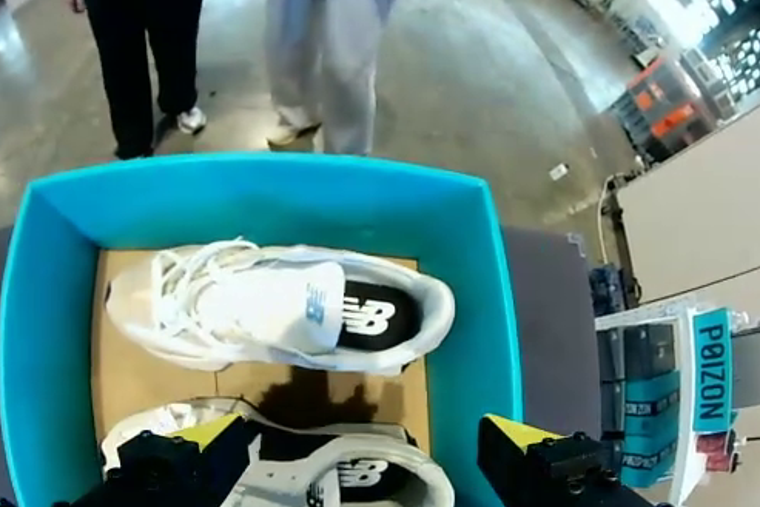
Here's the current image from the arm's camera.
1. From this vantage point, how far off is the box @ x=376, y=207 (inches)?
10.0
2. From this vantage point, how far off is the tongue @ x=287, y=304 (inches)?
8.1
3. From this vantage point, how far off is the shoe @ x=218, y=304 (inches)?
7.9
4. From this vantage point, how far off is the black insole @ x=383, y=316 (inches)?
10.3
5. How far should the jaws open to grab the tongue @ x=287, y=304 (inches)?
2.0
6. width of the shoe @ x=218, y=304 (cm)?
7.5
